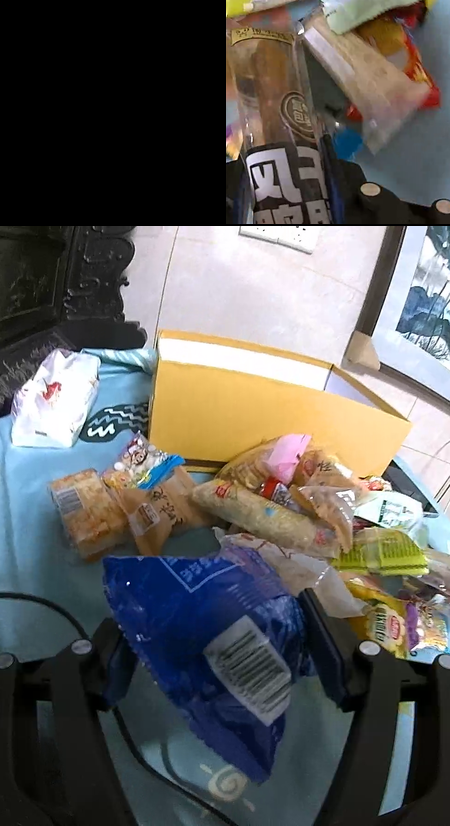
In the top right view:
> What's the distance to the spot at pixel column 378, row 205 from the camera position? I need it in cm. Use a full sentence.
Looking through the camera, the spot at pixel column 378, row 205 is about 7.5 centimeters away.
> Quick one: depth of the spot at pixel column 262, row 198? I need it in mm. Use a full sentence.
The z-distance from the camera to the spot at pixel column 262, row 198 is 84 millimeters.
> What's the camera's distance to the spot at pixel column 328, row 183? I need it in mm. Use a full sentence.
From where the picture was taken, the spot at pixel column 328, row 183 is about 92 millimeters away.
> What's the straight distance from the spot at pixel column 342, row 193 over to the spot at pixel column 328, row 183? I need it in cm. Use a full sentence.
The segment joining the spot at pixel column 342, row 193 and the spot at pixel column 328, row 183 has a length of 1.1 centimeters.
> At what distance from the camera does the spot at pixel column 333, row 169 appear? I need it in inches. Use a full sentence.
The distance between the lens and the spot at pixel column 333, row 169 is 3.7 inches.
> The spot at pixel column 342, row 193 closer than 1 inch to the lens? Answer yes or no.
no
